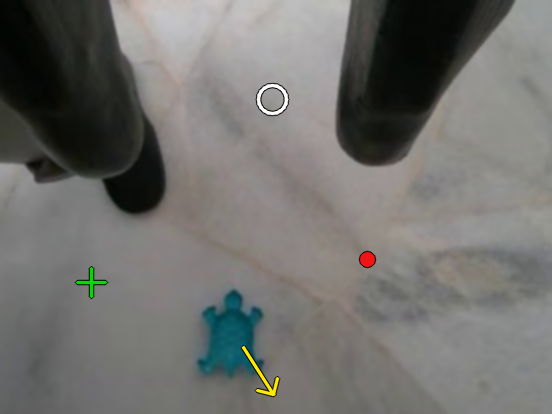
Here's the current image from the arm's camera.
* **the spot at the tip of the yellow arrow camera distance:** 62.1 centimetres
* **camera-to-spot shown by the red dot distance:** 65.0 centimetres
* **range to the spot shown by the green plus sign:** 60.2 centimetres
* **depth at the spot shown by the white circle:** 64.7 centimetres
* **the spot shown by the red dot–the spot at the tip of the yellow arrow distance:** 18.8 centimetres
